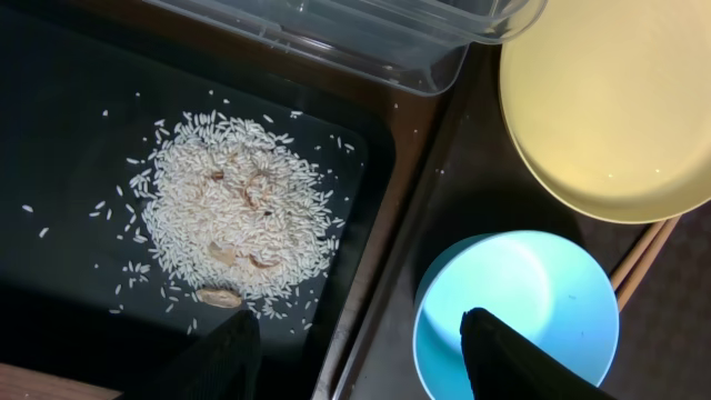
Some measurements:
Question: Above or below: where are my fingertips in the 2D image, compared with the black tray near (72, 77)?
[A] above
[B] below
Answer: [B] below

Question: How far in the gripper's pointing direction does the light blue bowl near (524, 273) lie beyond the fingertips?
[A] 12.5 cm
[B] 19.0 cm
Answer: [A] 12.5 cm

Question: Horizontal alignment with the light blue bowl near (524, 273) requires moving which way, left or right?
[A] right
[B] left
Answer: [A] right

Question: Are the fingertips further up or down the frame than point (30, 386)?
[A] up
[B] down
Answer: [A] up

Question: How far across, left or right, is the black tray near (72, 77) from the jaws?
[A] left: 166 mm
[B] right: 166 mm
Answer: [A] left: 166 mm

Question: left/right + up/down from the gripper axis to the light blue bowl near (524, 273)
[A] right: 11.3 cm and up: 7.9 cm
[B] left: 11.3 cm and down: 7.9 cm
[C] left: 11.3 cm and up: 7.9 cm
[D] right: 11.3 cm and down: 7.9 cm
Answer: [D] right: 11.3 cm and down: 7.9 cm

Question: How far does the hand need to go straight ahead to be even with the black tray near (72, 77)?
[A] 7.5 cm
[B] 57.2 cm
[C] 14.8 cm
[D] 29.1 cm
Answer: [C] 14.8 cm

